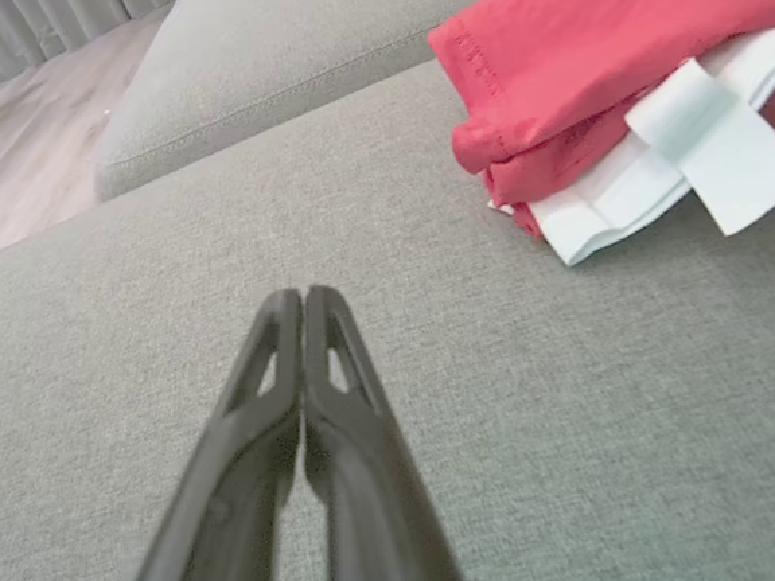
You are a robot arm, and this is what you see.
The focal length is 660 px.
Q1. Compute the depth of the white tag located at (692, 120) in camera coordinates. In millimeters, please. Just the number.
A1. 191

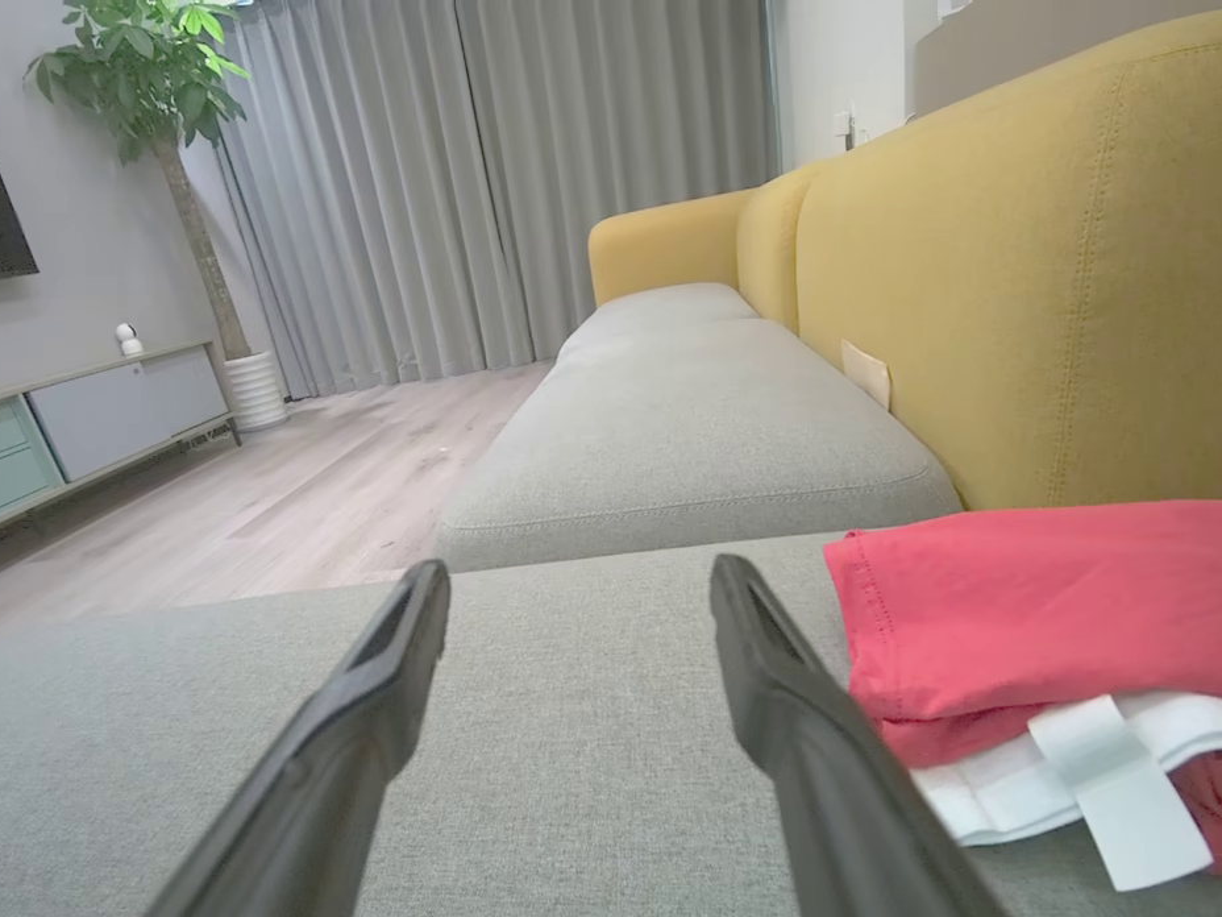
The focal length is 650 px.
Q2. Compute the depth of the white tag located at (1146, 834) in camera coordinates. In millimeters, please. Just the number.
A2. 173

